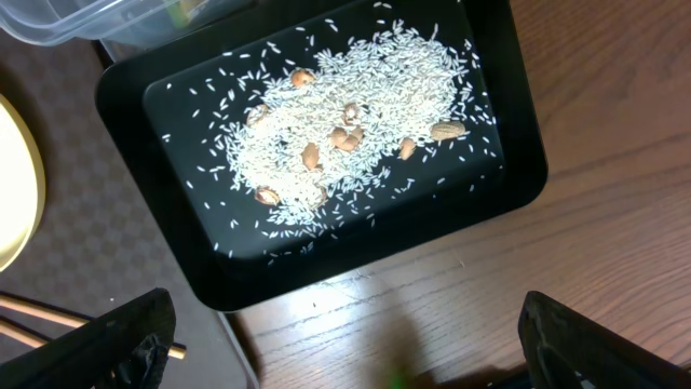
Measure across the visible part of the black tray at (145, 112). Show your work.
Real span ~ 27.6 cm
Opposite edges: (145, 196), (521, 58)
Span in the image = sqrt((521 - 145)**2 + (196 - 58)**2) = 401 px
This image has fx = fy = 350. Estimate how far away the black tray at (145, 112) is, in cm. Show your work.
Distance = focal length * real span / span in the image = 350 * 27.6 / 401 = 24.1 cm
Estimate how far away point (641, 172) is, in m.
0.296
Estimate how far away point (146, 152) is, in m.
0.256
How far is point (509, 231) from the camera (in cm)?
30.3
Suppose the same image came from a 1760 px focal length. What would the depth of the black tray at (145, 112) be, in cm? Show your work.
Distance = focal length * real span / span in the image = 1760 * 27.6 / 401 = 121.1 cm
